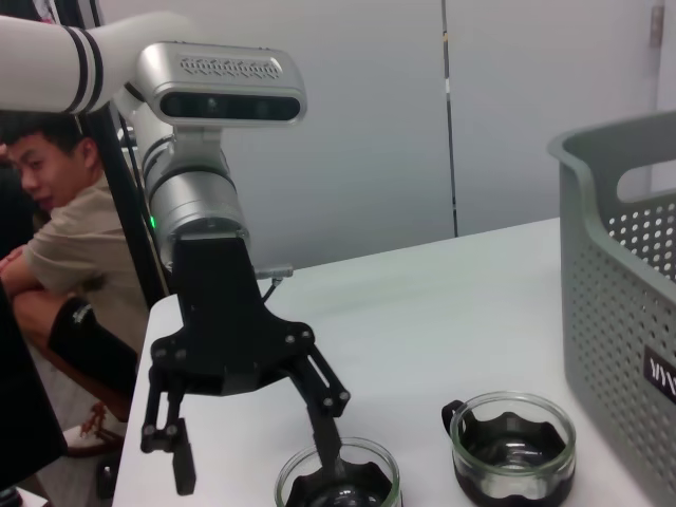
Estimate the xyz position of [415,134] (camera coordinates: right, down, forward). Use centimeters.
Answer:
(9.0, -15.5, 81.3)

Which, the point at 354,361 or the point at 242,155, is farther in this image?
the point at 242,155

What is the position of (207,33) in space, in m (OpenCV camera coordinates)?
(-0.159, -0.259, 0.746)

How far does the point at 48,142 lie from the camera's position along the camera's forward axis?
1183 mm

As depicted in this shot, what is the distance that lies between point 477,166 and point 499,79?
0.11 metres

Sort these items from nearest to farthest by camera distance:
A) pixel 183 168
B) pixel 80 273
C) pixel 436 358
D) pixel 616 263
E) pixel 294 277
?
pixel 616 263, pixel 183 168, pixel 436 358, pixel 294 277, pixel 80 273

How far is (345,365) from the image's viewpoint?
565 mm

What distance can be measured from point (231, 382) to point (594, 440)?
0.26 m

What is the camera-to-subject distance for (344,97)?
78.5cm

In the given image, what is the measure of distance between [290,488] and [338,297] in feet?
0.93

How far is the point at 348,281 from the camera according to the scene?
70.3 cm

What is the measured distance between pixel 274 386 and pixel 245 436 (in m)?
0.06

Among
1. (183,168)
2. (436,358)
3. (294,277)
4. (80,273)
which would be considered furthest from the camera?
(80,273)

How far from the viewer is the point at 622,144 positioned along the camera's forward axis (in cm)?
46.2

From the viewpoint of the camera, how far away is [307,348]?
380 mm

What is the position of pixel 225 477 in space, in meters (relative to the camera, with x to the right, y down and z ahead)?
(-0.086, 0.160, 0.466)

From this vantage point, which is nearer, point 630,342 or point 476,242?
point 630,342

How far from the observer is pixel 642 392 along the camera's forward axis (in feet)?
1.22

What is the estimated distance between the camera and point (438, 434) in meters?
0.47

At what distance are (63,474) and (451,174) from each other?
126.8 centimetres

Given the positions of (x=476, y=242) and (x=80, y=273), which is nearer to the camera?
(x=476, y=242)

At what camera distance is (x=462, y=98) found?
79.5cm

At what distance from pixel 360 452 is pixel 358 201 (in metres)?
0.48
